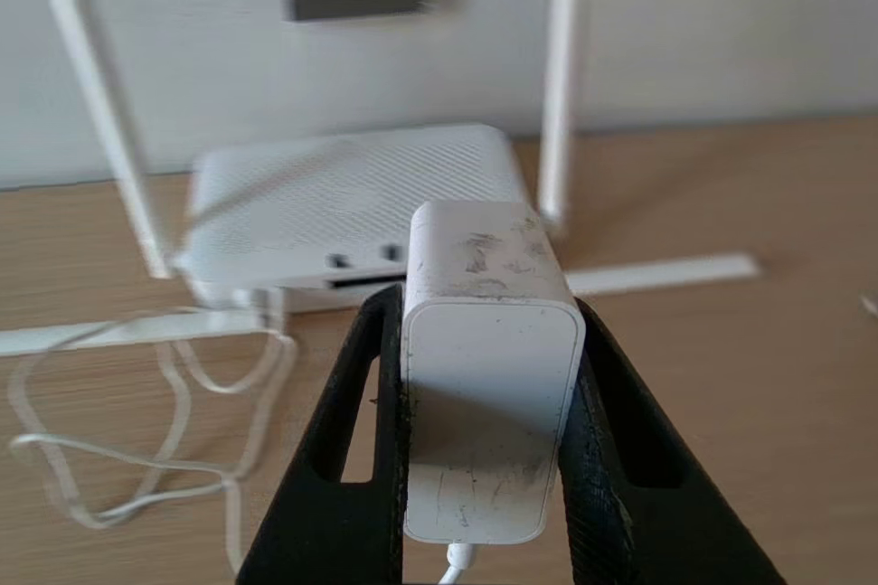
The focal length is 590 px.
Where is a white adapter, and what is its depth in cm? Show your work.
Position in the image: (494, 324)
Edge pixels: (402, 370), (576, 375)
Size in pixels = sqrt((576 - 402)^2 + (375 - 370)^2) = 174 px
Real size: about 2.9 cm
Depth = focal length * real size / size in pixels = 590 * 2.9 / 174 = 9.8 cm
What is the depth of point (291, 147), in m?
0.390
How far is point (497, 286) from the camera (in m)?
0.094
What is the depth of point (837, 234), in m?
0.386
